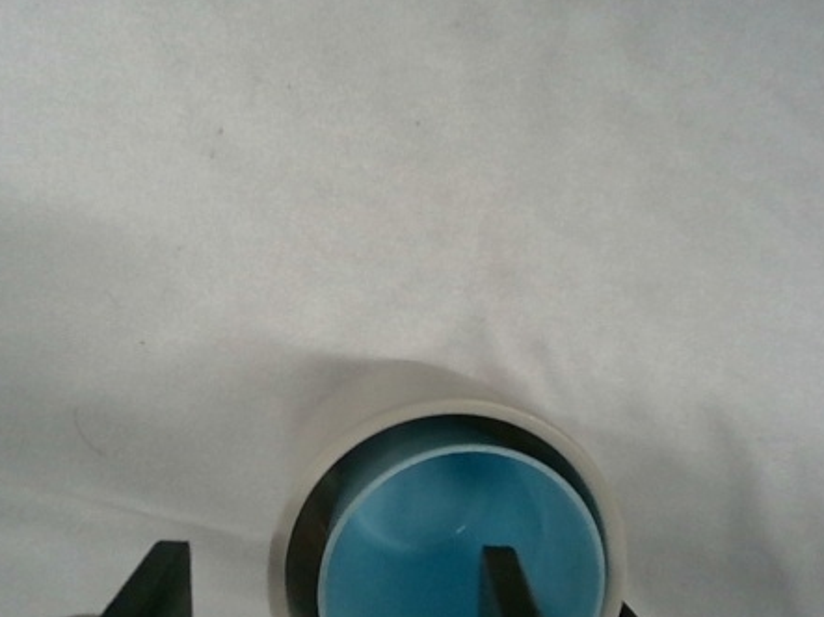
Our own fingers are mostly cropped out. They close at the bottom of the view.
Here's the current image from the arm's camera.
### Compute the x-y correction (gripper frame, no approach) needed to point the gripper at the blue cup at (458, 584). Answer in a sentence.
It's 36 mm to the right and 29 mm down in the gripper's frame.

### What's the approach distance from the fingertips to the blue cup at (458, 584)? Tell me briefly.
About 68 mm, forward only.

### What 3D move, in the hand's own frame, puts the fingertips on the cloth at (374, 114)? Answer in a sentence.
In the end effector's own frame, reaching the cloth at (374, 114) takes a move of 8 mm to the right, 128 mm up and 103 mm forward.

